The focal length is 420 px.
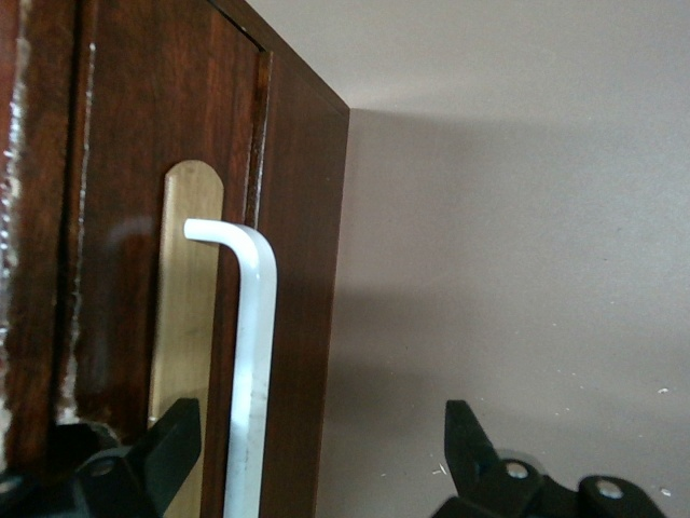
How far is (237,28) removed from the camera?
0.165 metres

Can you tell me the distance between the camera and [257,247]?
138 mm

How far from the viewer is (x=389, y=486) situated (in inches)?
11.17

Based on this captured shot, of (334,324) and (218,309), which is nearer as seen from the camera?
(218,309)

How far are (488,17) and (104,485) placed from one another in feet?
0.991

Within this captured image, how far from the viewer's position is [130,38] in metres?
0.120

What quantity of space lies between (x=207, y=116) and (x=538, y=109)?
0.199m

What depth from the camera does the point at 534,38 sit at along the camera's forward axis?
253mm

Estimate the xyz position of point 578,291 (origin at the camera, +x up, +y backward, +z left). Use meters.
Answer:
(-0.017, -0.246, -0.136)

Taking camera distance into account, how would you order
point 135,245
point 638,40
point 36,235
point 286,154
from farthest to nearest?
1. point 638,40
2. point 286,154
3. point 135,245
4. point 36,235

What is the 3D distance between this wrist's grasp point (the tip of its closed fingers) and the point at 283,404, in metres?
0.075

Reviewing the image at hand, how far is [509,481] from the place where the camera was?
0.100 metres

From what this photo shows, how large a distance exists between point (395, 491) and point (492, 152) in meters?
0.233

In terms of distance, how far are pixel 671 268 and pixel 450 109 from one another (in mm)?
158

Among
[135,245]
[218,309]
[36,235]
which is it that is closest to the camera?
[36,235]

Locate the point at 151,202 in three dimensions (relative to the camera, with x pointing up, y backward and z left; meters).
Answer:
(0.020, -0.132, 0.063)

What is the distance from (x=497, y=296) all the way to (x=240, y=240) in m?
0.180

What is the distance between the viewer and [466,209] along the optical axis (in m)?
0.267

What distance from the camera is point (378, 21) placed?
285 mm

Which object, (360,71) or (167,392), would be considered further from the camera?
(360,71)

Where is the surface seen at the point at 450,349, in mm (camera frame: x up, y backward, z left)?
(-55, -270, -66)

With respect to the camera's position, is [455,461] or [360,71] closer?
[455,461]

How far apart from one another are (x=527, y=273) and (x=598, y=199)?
0.191ft

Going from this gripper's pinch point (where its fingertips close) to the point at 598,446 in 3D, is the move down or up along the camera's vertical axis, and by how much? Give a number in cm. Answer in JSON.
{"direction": "down", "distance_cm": 4.5}

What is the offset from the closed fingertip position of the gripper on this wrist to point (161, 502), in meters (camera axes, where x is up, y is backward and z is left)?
(-0.007, 0.045, 0.044)

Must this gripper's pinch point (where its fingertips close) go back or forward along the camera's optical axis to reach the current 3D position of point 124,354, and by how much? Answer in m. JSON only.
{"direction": "back", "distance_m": 0.036}

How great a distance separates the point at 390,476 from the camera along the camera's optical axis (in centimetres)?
28.4
